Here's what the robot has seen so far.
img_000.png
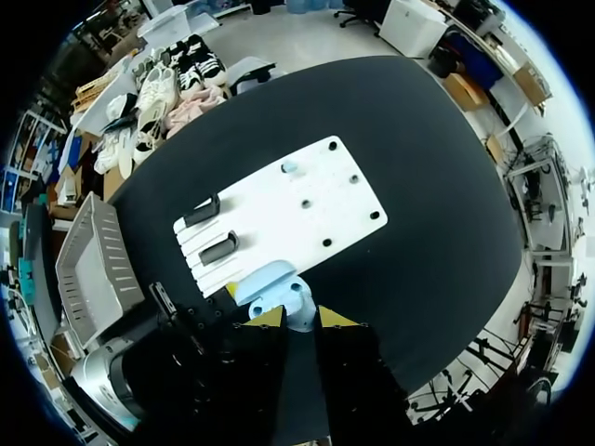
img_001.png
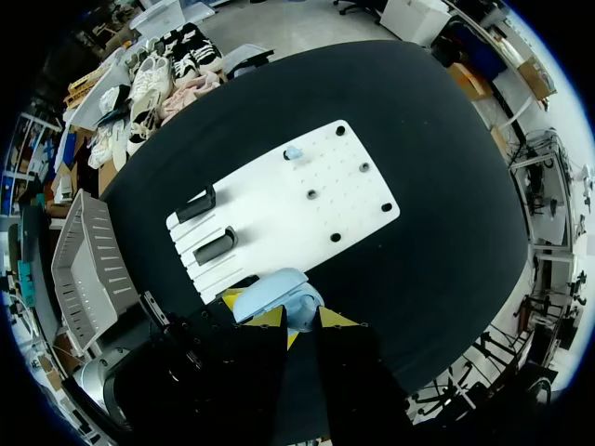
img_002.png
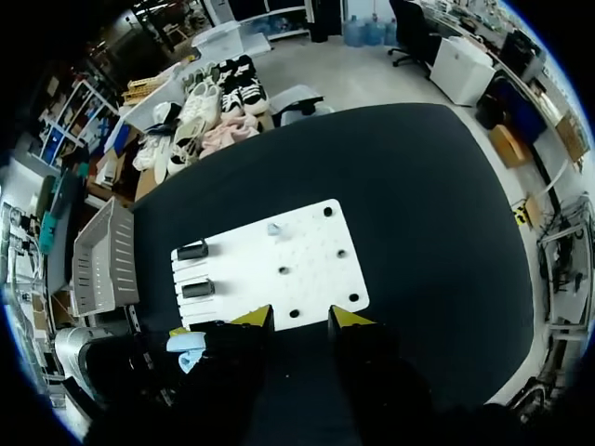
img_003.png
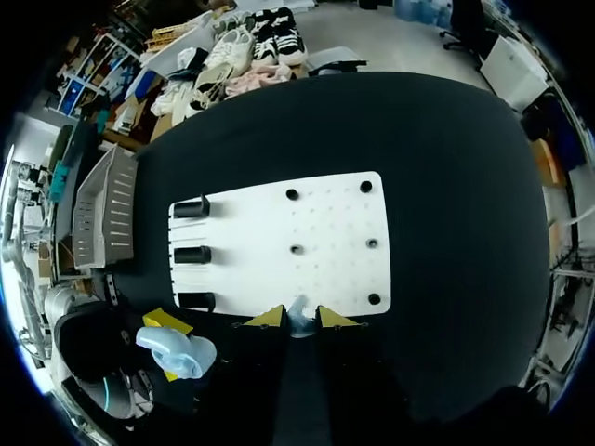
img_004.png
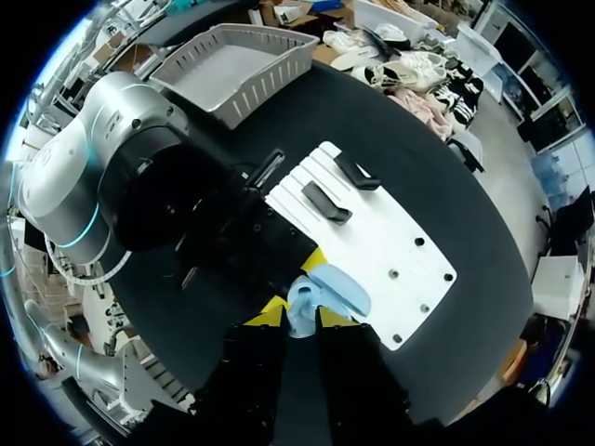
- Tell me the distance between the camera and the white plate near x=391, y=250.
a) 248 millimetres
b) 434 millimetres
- a
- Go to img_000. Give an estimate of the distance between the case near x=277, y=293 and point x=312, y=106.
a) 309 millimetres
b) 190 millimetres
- a
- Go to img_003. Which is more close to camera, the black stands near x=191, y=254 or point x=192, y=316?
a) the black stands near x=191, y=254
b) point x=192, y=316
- a
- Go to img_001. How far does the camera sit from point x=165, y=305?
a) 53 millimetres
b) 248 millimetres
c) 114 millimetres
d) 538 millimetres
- b
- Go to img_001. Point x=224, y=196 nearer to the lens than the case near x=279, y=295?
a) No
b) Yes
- a
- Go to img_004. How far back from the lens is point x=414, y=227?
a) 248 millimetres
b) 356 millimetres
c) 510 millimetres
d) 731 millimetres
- a
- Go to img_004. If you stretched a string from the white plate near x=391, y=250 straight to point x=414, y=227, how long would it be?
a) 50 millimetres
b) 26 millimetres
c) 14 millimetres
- a
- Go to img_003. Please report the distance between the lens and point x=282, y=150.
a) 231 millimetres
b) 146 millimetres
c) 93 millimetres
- a
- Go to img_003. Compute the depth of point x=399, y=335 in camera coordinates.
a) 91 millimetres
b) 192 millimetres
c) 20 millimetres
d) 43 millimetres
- b
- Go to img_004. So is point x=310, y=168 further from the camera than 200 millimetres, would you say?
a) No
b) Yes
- b
